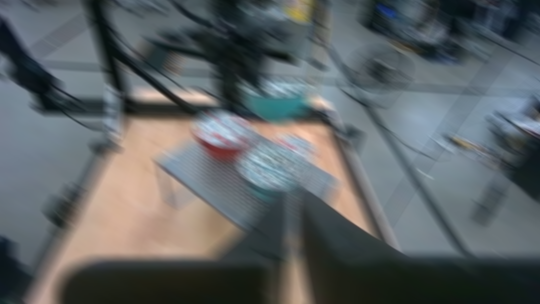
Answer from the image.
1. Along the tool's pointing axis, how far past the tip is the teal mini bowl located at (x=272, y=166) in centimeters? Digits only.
35.7
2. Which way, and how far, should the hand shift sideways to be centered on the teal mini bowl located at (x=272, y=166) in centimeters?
0.3 to the left
